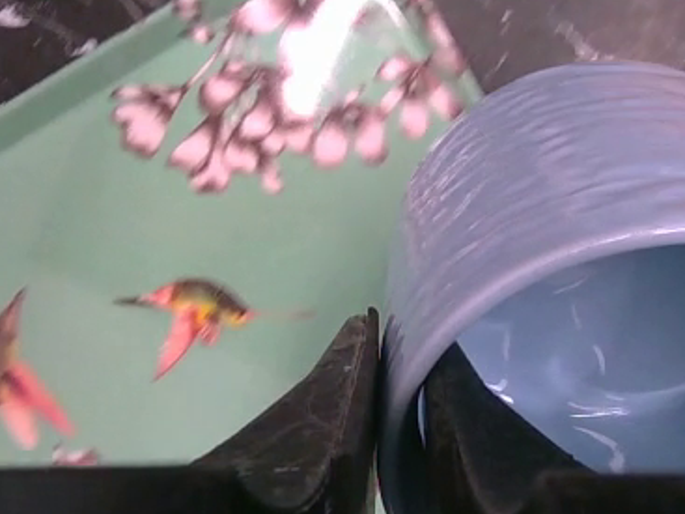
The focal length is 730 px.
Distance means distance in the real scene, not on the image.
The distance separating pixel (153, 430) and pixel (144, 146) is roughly 12.6 cm.
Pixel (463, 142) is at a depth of 14.7 cm.
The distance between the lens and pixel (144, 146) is 31.0 cm.
